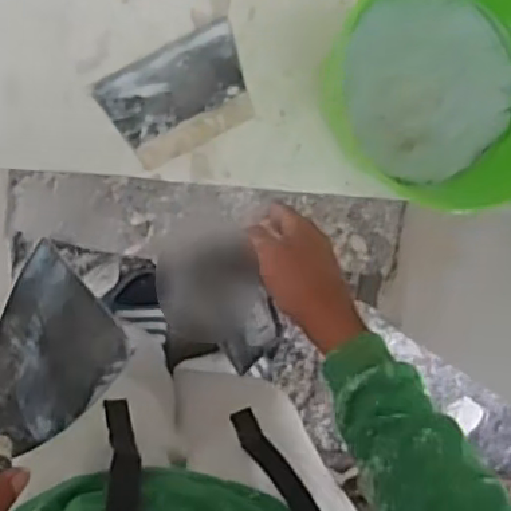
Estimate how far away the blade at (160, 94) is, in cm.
76.4
